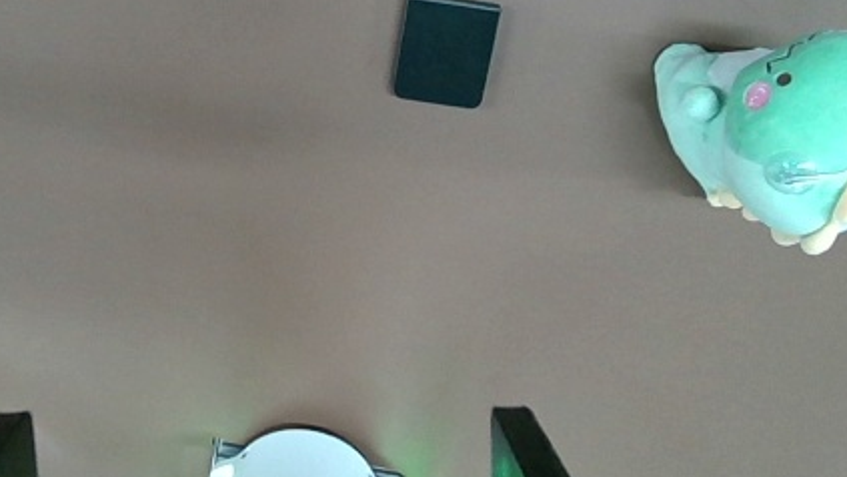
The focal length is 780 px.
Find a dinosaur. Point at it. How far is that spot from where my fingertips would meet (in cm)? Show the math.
Where the fingertips would meet: pixel (263, 423), depth ≈ 16.4 cm
Dinosaur: pixel (789, 141), depth ≈ 44.6 cm
Forward = object depth - fingertip depth = 44.6 - 16.4 = 28.2 cm
Right of the fingertips ≈ 28.7 cm
Down from the fingertips ≈ -6.0 cm
Total distance = √(forward² + right² + down²) = √(28.2² + 28.7² + (-6.0)²) = 40.7 cm
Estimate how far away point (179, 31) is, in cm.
63.4
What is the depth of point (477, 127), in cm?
63.7
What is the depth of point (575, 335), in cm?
69.3
